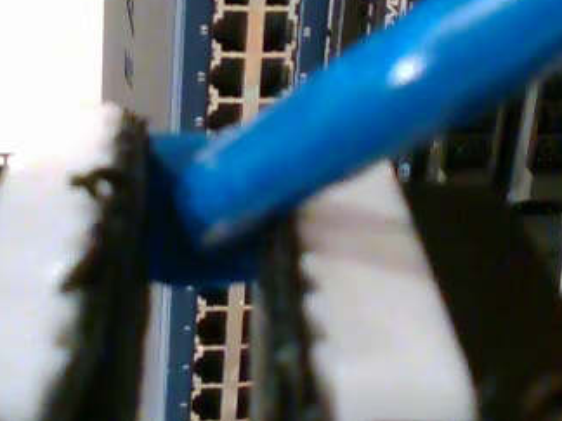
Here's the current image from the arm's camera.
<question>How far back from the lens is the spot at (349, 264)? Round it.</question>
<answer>8 cm</answer>
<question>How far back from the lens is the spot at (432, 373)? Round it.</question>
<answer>7 cm</answer>
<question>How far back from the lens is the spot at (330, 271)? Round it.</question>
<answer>8 cm</answer>
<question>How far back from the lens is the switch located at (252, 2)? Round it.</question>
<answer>30 cm</answer>
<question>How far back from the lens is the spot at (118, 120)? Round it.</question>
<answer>10 cm</answer>
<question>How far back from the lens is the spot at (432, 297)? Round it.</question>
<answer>8 cm</answer>
